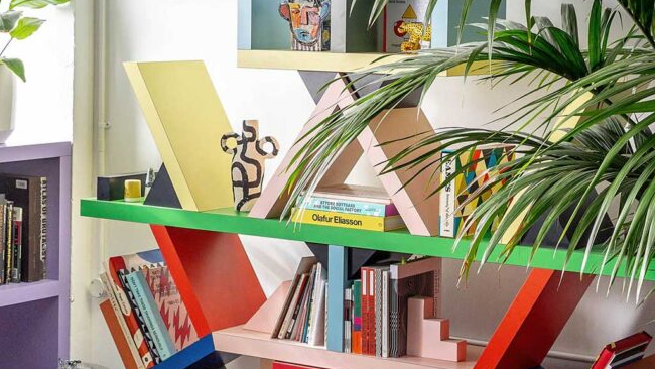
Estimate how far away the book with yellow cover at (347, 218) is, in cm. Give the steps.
Edges: (291, 217), (403, 223)
True size ≈ 28.0 cm
Size in pixels = √((403 − 291)² + (223 − 217)²) = 112 px
Focal length ≈ 1400 px
Depth = focal length × true size / size in pixels = 1400 × 28.0 / 112 = 350.0 cm
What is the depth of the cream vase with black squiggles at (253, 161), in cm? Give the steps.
Edges: (242, 122), (259, 197)
True size ≈ 20.7 cm
Size in pixels = √((259 − 242)² + (197 − 122)²) = 77 px
Depth = focal length × true size / size in pixels = 1400 × 20.7 / 77 = 376.4 cm
